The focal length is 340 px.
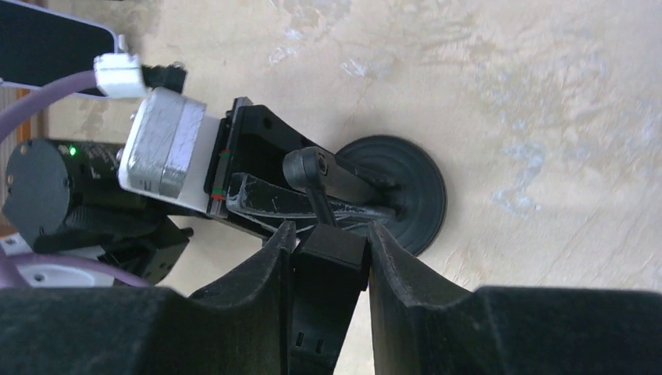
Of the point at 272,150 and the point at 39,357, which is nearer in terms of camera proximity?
the point at 39,357

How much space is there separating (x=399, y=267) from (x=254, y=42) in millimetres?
314

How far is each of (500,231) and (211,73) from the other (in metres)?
0.316

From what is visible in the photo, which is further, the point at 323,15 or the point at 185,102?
the point at 323,15

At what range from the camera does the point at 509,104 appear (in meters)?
0.267

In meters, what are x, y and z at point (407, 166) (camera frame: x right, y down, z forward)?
(0.057, -0.022, 0.279)

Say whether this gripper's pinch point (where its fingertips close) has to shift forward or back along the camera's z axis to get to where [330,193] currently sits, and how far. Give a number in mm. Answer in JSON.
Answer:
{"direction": "forward", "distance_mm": 53}

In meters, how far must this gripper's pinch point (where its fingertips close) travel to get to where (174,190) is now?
0.076

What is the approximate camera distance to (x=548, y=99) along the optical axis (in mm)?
258

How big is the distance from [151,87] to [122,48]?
0.904 ft

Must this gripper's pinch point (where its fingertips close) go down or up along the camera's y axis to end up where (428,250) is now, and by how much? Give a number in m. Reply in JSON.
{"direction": "down", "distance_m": 0.034}

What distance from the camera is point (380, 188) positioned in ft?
0.858

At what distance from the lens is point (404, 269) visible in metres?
0.087

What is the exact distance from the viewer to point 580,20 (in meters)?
0.249

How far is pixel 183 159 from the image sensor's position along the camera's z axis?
0.146 meters

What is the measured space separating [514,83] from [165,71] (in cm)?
24.7

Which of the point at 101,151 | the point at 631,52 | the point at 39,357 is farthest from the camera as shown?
the point at 631,52

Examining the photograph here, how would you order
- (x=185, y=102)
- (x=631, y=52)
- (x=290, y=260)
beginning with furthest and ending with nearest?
(x=631, y=52) → (x=185, y=102) → (x=290, y=260)

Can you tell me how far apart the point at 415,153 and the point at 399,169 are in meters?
0.018

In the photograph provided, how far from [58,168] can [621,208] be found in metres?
0.368

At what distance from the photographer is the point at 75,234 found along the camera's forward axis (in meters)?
0.203

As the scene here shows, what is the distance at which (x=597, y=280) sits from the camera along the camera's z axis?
25.5cm

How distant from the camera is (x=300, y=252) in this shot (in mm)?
105

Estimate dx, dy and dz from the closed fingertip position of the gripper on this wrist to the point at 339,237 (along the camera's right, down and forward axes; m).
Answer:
(0.002, 0.000, -0.029)

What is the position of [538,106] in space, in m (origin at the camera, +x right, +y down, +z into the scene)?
(0.156, -0.067, 0.261)

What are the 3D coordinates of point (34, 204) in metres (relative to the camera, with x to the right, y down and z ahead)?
(-0.168, 0.006, 0.186)

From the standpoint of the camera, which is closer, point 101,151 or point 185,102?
point 185,102
